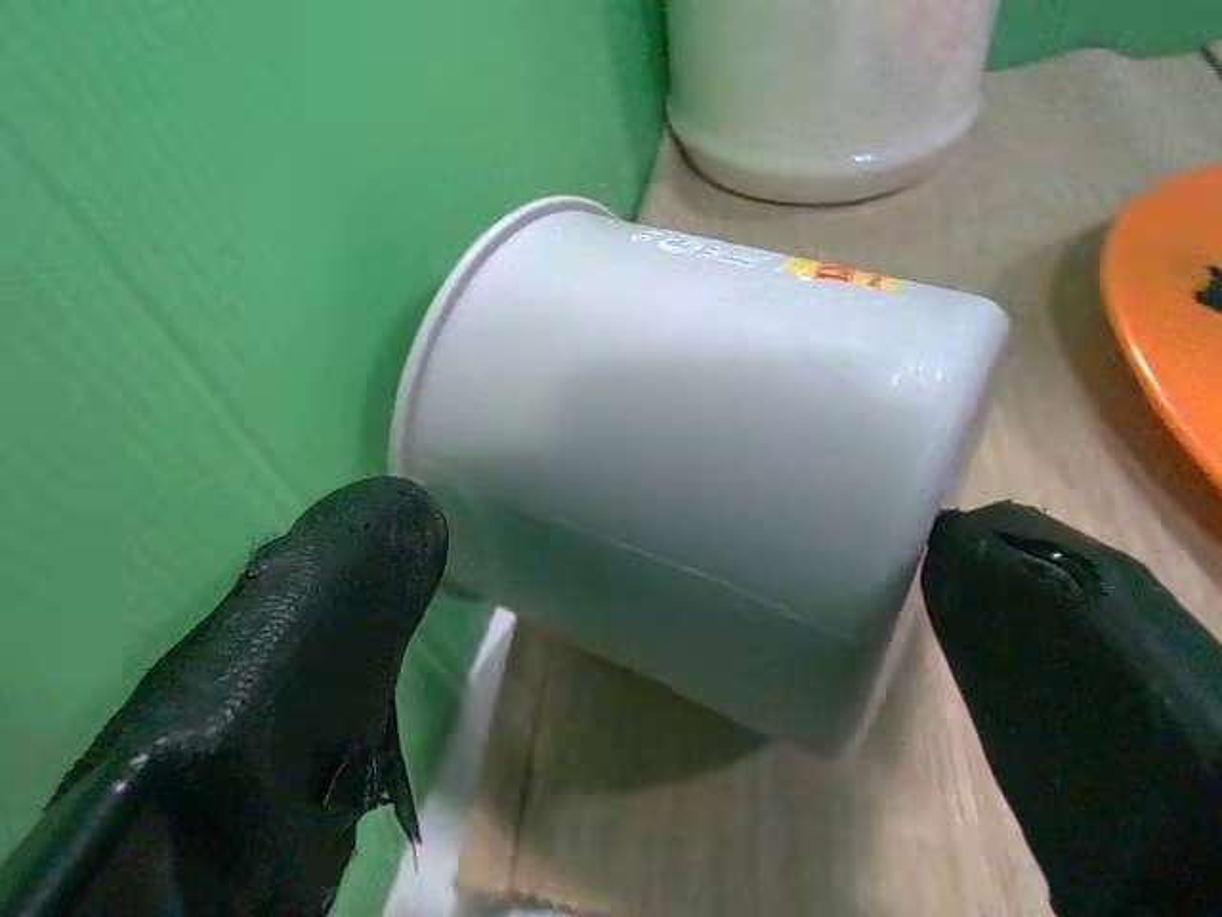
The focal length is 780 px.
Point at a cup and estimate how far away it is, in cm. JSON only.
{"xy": [684, 444], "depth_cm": 10.9}
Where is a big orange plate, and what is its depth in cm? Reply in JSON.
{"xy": [1165, 243], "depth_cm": 22.5}
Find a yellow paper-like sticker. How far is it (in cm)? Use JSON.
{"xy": [804, 268], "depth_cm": 11.9}
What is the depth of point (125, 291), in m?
0.09
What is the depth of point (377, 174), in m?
0.14
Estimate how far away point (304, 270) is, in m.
0.12
